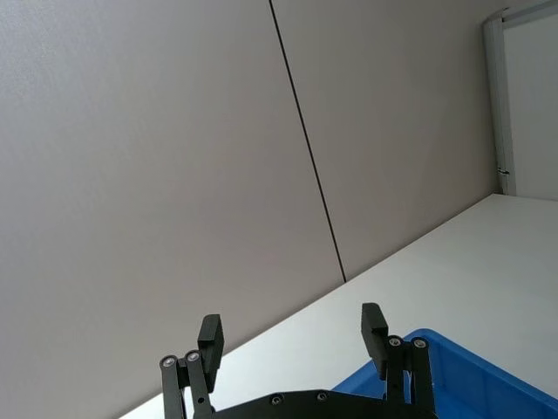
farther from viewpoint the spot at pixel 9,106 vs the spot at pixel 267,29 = spot at pixel 267,29
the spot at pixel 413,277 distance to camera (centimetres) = 56
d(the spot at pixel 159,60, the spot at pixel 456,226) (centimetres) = 60
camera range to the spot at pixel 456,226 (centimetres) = 67
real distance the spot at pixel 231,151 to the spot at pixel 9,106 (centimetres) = 25
